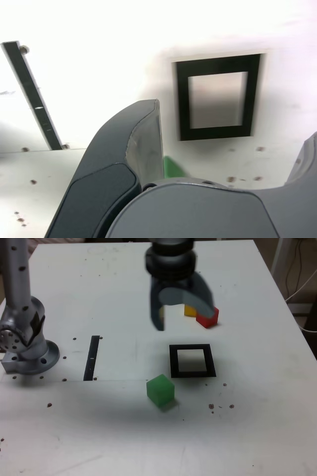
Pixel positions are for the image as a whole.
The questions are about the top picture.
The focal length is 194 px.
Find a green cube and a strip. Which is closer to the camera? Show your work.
Green cube: at (173, 167), depth ≈ 28.4 cm
Strip: at (32, 97), depth ≈ 24.5 cm
Comparison: 24.5 < 28.4
Closer: strip
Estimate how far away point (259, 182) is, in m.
0.294
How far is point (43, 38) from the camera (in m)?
0.211
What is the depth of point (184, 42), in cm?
20.6
